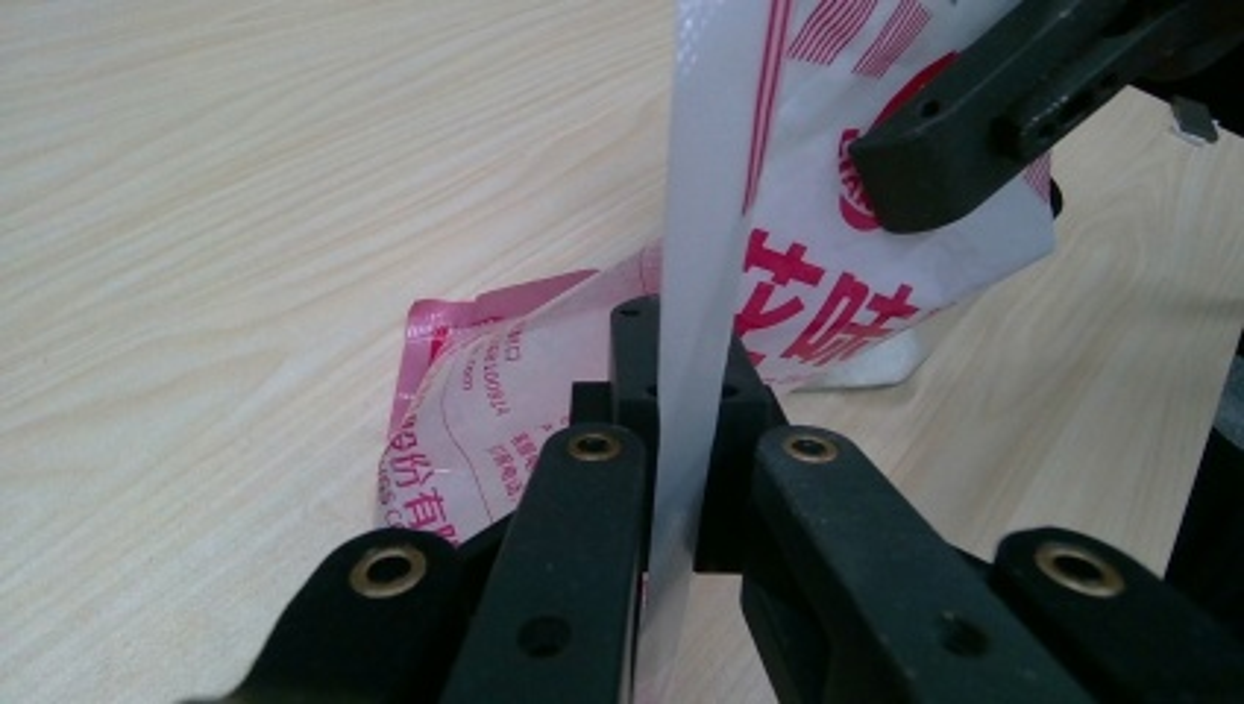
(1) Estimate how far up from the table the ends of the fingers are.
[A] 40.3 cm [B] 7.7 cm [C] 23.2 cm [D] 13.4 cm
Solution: B
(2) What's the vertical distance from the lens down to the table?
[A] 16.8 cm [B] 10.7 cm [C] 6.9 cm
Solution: A
